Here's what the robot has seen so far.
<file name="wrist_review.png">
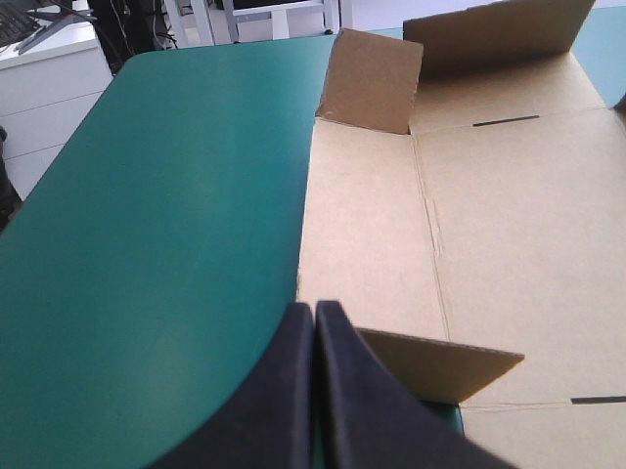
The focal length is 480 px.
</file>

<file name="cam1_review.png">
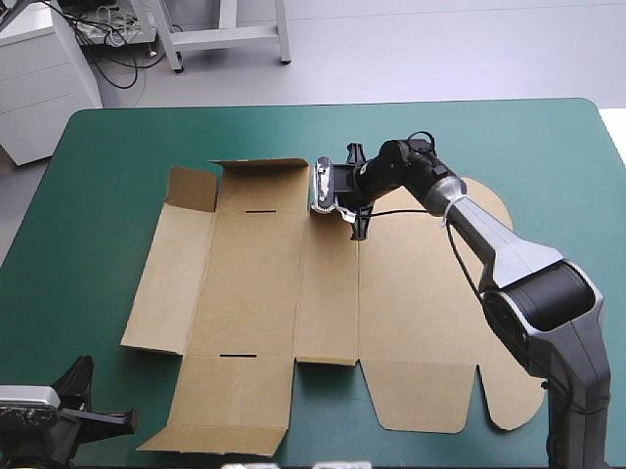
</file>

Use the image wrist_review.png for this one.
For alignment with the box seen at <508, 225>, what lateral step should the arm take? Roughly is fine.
0.15 meters to the right.
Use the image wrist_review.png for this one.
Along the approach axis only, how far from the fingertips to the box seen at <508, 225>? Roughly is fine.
0.24 meters.
